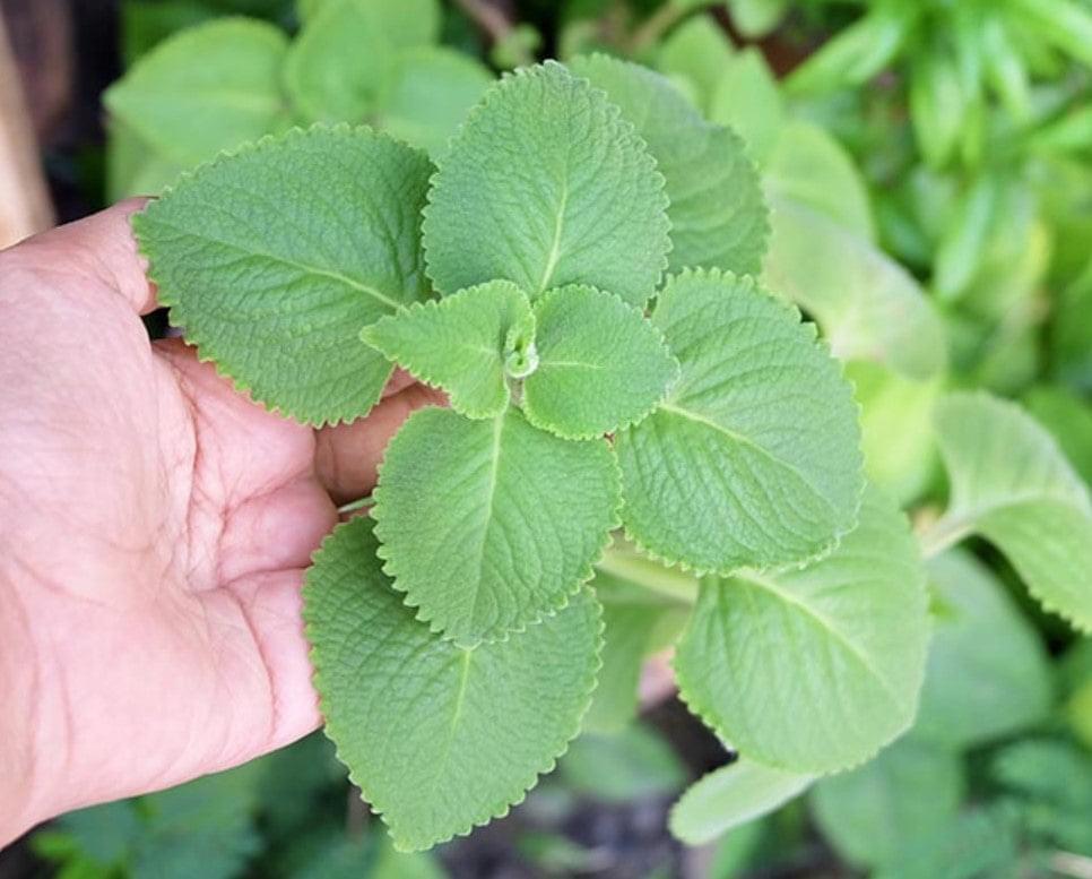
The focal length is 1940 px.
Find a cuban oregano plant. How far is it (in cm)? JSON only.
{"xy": [553, 441], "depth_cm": 33.2}
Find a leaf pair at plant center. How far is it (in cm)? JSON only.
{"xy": [538, 351], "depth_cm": 33.0}
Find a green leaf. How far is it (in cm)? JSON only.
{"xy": [438, 697], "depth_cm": 34.1}
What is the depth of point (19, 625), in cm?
31.4
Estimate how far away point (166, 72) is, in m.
0.478
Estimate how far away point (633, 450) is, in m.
0.337
